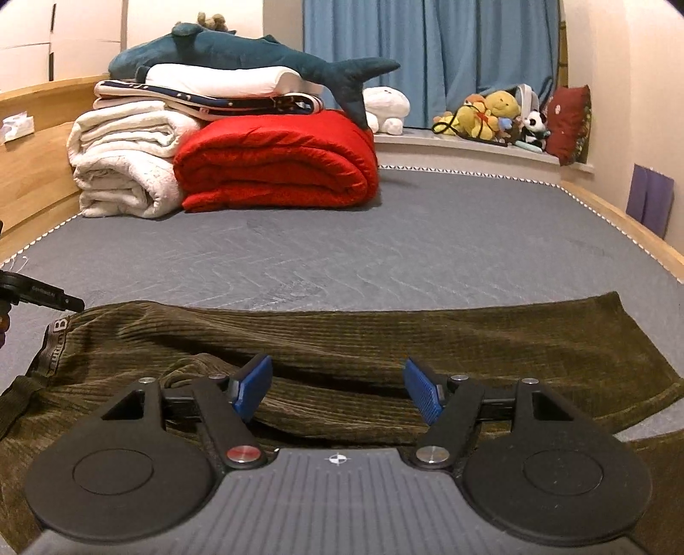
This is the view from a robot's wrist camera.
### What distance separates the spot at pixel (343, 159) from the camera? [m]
0.752 m

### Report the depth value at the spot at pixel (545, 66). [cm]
129.4 cm

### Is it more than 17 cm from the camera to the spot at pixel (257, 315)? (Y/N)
Y

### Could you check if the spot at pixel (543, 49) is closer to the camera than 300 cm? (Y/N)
Y

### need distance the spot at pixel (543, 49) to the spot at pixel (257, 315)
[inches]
86.8 in

